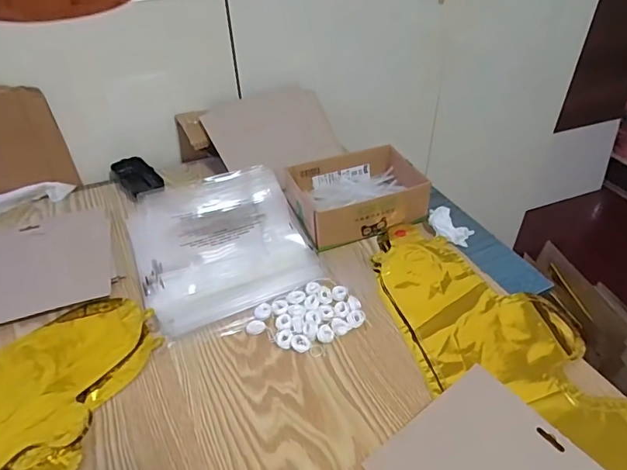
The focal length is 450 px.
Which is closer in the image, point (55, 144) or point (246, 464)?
point (246, 464)

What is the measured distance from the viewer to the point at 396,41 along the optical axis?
1058 millimetres

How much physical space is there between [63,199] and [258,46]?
54.4 centimetres

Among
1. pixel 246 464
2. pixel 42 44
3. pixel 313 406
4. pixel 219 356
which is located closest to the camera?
pixel 246 464

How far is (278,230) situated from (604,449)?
45.0cm

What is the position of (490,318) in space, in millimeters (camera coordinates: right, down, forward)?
(212, 100, 521)

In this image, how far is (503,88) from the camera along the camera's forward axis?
4.437 feet

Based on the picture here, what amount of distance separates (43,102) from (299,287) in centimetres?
47.9

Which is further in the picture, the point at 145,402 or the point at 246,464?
the point at 145,402

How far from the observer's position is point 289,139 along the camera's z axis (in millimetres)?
768

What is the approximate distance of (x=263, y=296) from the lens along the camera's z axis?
560mm

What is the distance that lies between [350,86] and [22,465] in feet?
3.22

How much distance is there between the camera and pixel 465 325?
1.689 ft

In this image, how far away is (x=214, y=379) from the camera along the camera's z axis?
482 millimetres

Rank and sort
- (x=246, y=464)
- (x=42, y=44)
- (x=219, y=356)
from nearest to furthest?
1. (x=246, y=464)
2. (x=219, y=356)
3. (x=42, y=44)

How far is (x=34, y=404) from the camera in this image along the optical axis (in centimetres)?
46.3

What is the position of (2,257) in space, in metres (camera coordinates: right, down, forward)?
(-0.412, 0.031, 0.624)

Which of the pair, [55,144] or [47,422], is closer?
[47,422]

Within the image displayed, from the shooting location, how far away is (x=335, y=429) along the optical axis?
432 millimetres

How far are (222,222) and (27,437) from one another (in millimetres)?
335

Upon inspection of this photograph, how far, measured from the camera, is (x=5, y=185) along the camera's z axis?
0.72m

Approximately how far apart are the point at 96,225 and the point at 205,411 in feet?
1.18

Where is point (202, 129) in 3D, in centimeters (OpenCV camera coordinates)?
(-18.4, -17.6, 76.0)
